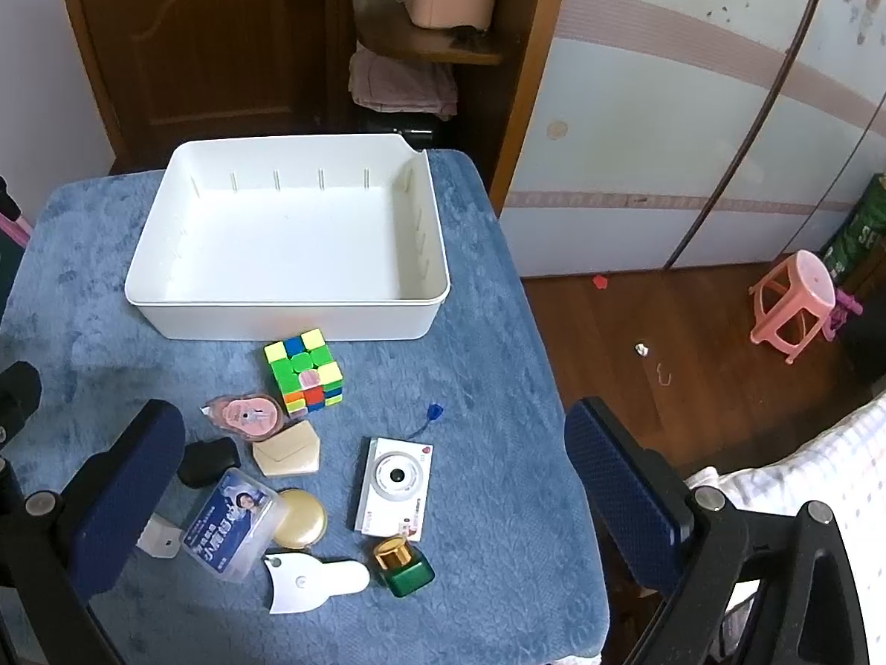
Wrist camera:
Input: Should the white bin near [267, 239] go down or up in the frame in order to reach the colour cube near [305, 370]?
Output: down
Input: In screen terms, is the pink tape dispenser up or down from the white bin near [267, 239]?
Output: down
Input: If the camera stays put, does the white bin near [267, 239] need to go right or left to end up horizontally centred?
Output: right
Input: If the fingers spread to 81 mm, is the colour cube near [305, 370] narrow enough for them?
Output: yes
